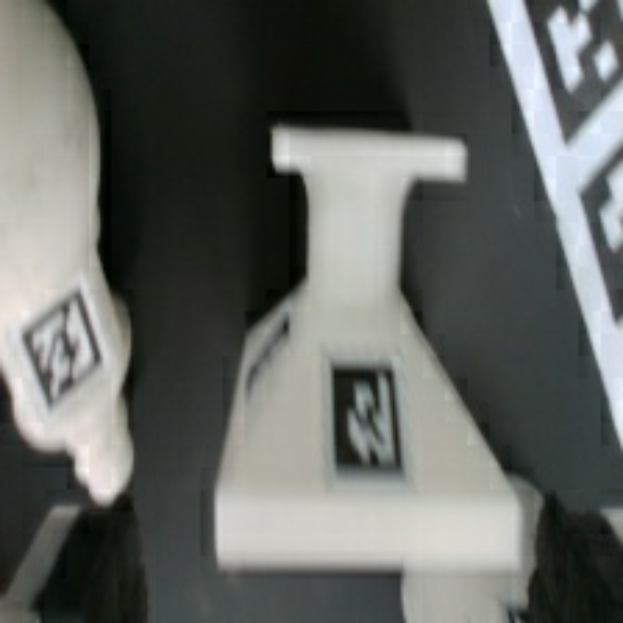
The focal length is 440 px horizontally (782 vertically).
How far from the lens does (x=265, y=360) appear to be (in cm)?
15.7

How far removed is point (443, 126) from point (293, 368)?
0.090m

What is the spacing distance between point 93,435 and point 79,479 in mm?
56

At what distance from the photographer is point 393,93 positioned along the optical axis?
177 millimetres

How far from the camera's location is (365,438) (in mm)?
131

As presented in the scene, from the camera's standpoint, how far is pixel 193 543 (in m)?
0.236

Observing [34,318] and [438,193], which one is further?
[438,193]

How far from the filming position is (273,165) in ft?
0.601

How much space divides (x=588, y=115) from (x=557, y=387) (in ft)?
0.251

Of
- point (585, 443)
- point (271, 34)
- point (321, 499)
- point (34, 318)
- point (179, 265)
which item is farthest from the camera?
point (585, 443)

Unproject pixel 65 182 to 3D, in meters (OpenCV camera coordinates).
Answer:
(-0.080, -0.023, 0.142)

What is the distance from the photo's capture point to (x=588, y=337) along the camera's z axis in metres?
0.211

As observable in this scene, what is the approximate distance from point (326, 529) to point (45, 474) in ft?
0.549

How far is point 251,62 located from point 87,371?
0.296 ft

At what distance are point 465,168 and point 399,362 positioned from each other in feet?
0.235

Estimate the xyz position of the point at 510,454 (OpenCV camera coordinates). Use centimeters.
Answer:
(10.1, 4.3, 22.8)

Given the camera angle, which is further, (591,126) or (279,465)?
(591,126)

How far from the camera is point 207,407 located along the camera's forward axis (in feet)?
0.700

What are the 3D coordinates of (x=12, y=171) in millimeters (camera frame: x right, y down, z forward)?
(-91, -23, 131)

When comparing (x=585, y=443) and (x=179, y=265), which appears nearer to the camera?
(x=179, y=265)

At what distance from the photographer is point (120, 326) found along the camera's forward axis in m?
0.177

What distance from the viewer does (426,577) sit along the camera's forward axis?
0.231 metres

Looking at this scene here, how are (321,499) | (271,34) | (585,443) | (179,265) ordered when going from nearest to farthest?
(321,499) → (271,34) → (179,265) → (585,443)
